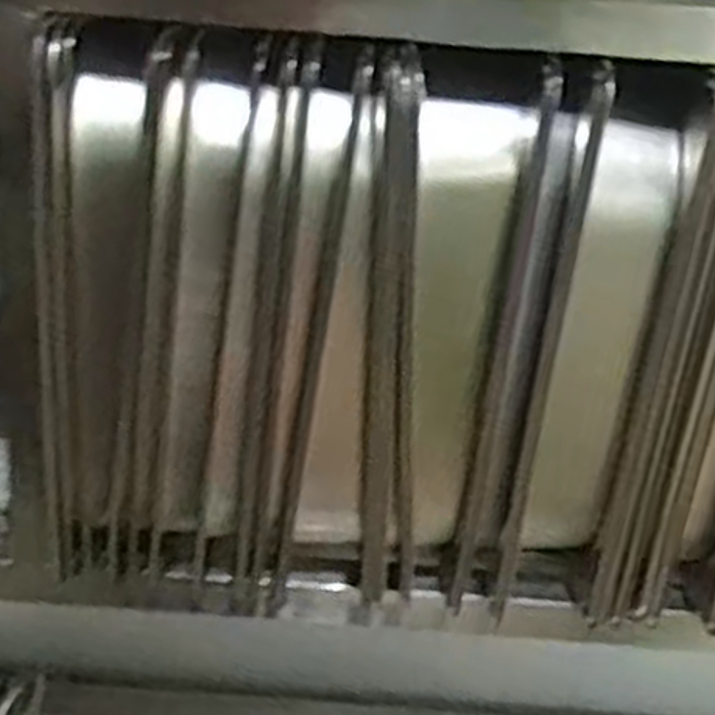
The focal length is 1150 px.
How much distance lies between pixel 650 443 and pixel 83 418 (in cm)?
24.3

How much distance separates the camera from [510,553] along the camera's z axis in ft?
1.71

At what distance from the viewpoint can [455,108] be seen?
44.9 centimetres

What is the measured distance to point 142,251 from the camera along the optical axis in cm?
46.6

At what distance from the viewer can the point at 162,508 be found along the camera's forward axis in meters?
0.52

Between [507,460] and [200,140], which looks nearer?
[200,140]

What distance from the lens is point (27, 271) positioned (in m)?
0.47

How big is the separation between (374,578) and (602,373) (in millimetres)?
137

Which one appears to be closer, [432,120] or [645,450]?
[432,120]

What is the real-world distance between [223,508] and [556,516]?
151 millimetres

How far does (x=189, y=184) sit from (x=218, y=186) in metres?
0.01

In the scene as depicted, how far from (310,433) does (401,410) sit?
0.04m

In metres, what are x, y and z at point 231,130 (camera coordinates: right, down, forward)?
(-0.048, -0.087, 0.440)

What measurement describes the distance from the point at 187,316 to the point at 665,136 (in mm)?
207

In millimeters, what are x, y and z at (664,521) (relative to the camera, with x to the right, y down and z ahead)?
(135, 72, 513)

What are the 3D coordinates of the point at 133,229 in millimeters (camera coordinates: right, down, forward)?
(-91, -52, 466)

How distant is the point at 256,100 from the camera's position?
0.44m

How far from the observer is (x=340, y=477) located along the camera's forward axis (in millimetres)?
510

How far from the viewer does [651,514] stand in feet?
1.68

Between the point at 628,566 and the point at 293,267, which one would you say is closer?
the point at 293,267

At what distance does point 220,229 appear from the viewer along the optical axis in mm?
457
